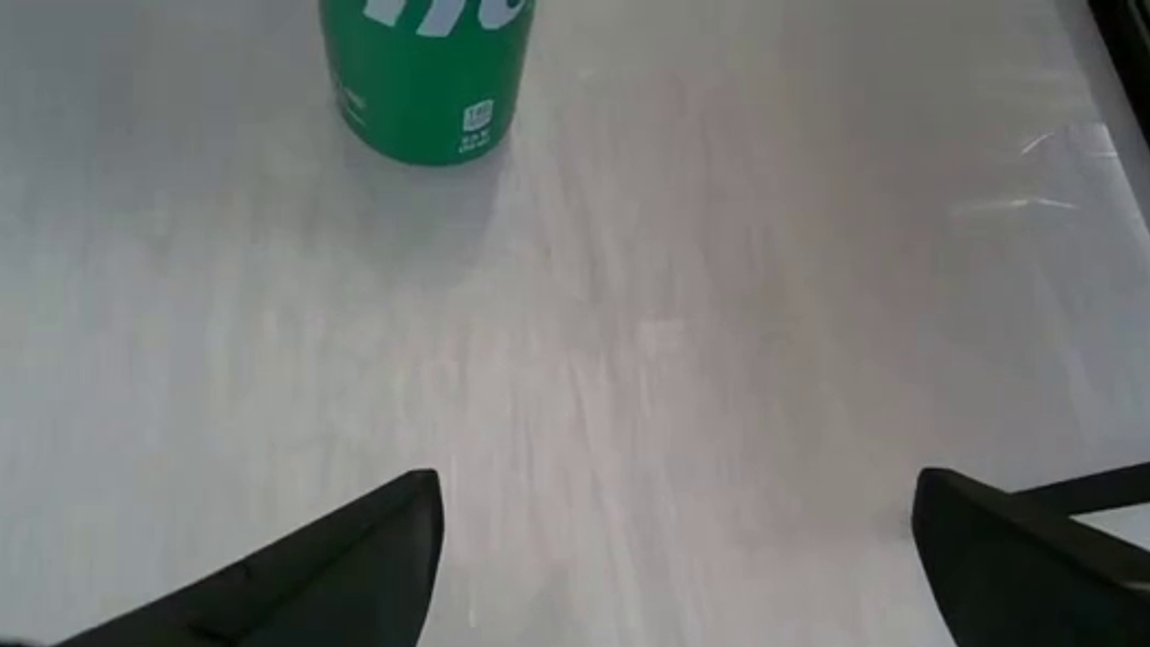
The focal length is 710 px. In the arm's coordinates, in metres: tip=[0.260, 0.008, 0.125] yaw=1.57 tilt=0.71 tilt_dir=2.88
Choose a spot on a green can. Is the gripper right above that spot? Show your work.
Green can: at (425, 53)
Where the gripper would land: (560, 571)
Offset right in the image ≈ -0.054 m
Offset up in the image ≈ 0.143 m
Image right, in the arm's axes = (cos(yaw), sin(yaw)) = (cos(1.57), sin(1.57)) = (0.001, 1.000)
Image up, in the arm's axes = (-sin(yaw), cos(yaw)) = (-1.000, 0.001)
Move = offset right · image right + offset up · image up = -0.054 · (0.001, 1.000) + 0.143 · (-1.000, 0.001) = (-0.143, -0.054) m
New position = tip + move = (0.260, 0.008) + (-0.143, -0.054) = (0.117, -0.046) m
Length of the move = √((-0.143)² + (-0.054)²) = 0.153 m
Lined up (within 0.02 m)? 0.153 ≥ 0.02, so no
